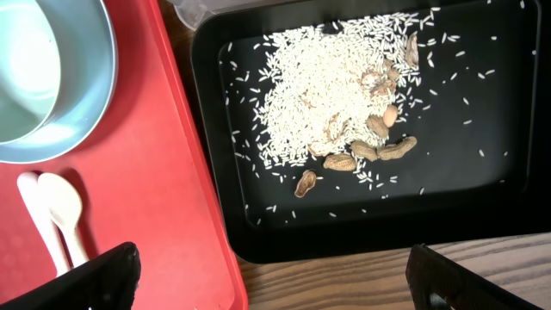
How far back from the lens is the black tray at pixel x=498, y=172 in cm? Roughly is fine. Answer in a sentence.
The black tray at pixel x=498, y=172 is at a depth of 24 centimetres.
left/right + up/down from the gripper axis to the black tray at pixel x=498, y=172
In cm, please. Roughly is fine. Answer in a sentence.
The alignment correction needed for the black tray at pixel x=498, y=172 in the gripper's own frame is 19 centimetres right and 4 centimetres down.
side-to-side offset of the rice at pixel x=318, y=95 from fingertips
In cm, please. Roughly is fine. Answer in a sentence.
Relative to the jaws, the side-to-side position of the rice at pixel x=318, y=95 is 4 centimetres right.
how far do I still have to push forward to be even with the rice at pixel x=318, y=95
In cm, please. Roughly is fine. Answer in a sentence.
In the pointing direction, the distance still to close between the jaws and the rice at pixel x=318, y=95 is 15 centimetres.
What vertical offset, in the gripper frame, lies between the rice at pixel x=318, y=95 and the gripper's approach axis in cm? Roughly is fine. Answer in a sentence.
In gripper coordinates, the vertical delta from the gripper's pointing axis to the rice at pixel x=318, y=95 is 2 centimetres up.
